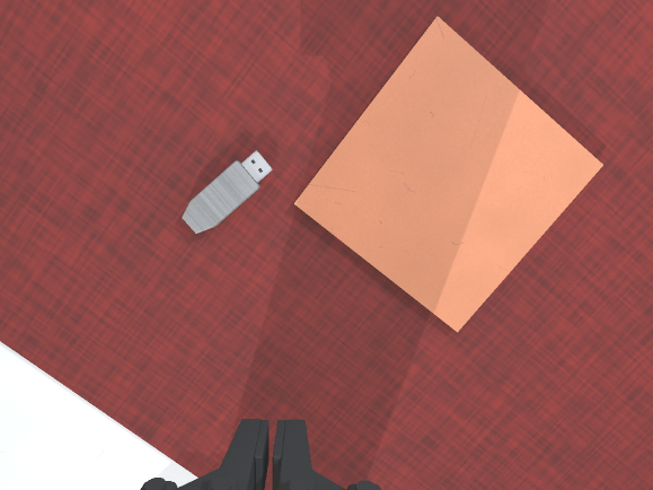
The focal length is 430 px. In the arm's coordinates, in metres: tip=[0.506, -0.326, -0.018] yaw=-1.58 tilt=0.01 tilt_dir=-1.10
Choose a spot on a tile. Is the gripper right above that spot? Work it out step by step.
Tile: at (448, 177)
Going straight down, the gripper lands at: (279, 393)
Error right in the image: about 0.057 m
Error up in the image: about 0.080 m
Image right, in the arm's axes = (cos(yaw), sin(yaw)) = (cos(-1.58), sin(-1.58)) = (-0.009, -1.000)
Image up, in the arm's axes = (-sin(yaw), cos(yaw)) = (1.000, -0.009)
Move = error right * image right + error up * image up = 0.057 * (-0.009, -1.000) + 0.080 * (1.000, -0.009) = (0.079, -0.058) m
Target = tip + move = (0.506, -0.326) + (0.079, -0.058) = (0.585, -0.384) m
Distance to move = sqrt(0.079^2 + (-0.058)^2) = 0.098 m
Lined up (within 0.02 m)? 0.098 >= 0.02, so no
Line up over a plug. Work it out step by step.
Plug: at (226, 193)
Going straight down, the gripper lands at: (279, 393)
Error right in the image: about -0.018 m
Error up in the image: about 0.073 m
Image right, in the arm's axes = (cos(yaw), sin(yaw)) = (cos(-1.58), sin(-1.58)) = (-0.009, -1.000)
Image up, in the arm's axes = (-sin(yaw), cos(yaw)) = (1.000, -0.009)
Move = error right * image right + error up * image up = -0.018 * (-0.009, -1.000) + 0.073 * (1.000, -0.009) = (0.073, 0.017) m
Target = tip + move = (0.506, -0.326) + (0.073, 0.017) = (0.579, -0.309) m
Distance to move = sqrt(0.073^2 + 0.017^2) = 0.075 m
Already lined up (within 0.02 m)? 0.075 >= 0.02, so no
